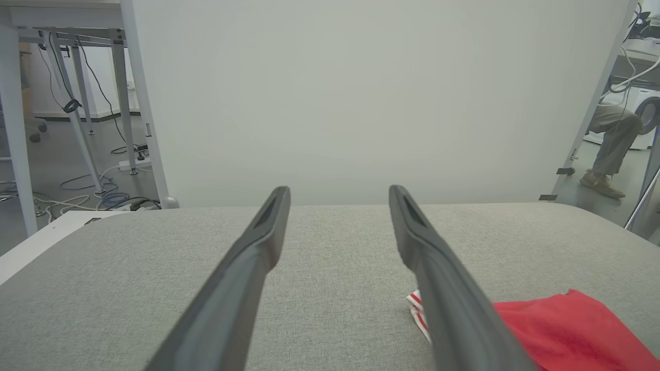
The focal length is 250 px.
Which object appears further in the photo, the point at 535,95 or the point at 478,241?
the point at 535,95

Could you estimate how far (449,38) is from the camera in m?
0.591

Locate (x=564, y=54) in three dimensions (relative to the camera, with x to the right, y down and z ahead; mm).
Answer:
(600, -311, 615)

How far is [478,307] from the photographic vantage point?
60 mm

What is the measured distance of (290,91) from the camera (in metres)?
0.625

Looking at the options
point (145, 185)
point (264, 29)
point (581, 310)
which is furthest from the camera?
point (145, 185)

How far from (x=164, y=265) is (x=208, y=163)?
1.370 ft

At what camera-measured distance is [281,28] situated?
22.27 inches

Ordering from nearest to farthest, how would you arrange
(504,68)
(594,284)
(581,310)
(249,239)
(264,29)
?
(249,239)
(581,310)
(594,284)
(264,29)
(504,68)

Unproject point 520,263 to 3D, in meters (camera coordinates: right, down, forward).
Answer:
(0.277, 0.127, 0.359)

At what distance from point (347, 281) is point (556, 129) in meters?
0.782

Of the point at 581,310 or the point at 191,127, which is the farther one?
the point at 191,127

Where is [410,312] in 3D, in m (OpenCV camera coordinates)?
(0.089, 0.150, 0.275)

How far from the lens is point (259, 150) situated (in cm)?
68.4

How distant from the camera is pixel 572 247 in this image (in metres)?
0.408

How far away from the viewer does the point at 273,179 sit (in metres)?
0.721

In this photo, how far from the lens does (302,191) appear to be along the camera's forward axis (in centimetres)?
74.3

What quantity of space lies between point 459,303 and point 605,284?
0.458 m

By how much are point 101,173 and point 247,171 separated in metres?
1.296

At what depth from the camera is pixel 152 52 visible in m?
0.571

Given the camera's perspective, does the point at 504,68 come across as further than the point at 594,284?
Yes

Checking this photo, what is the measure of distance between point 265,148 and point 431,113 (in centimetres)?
45.0

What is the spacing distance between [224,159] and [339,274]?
509 mm
